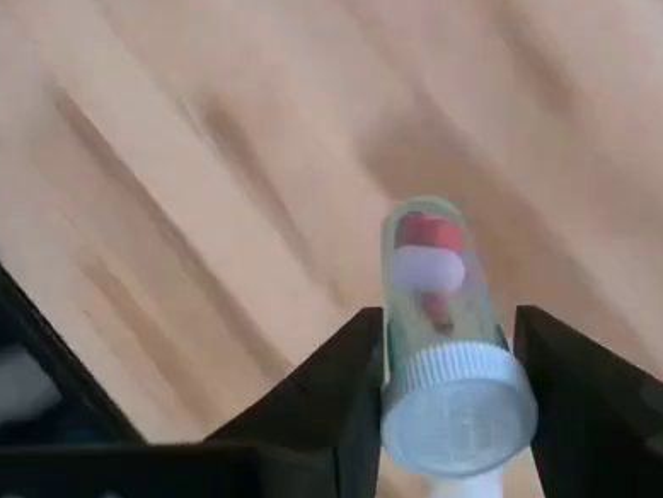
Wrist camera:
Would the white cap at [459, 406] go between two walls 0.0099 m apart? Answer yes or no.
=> No.
